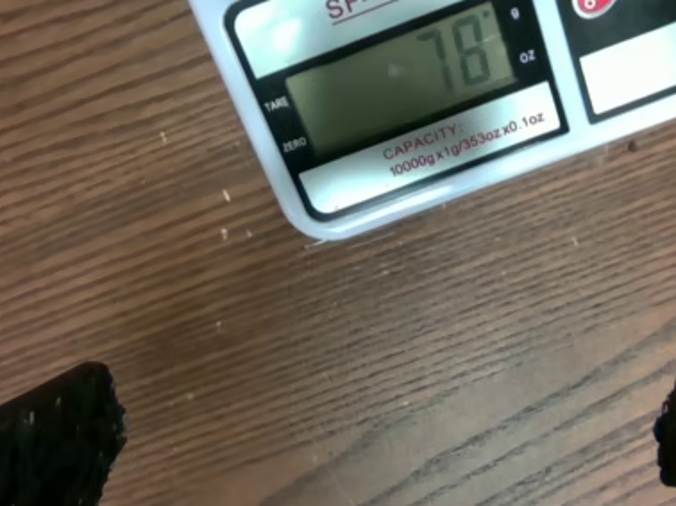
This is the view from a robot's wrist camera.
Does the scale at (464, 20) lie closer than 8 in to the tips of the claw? yes
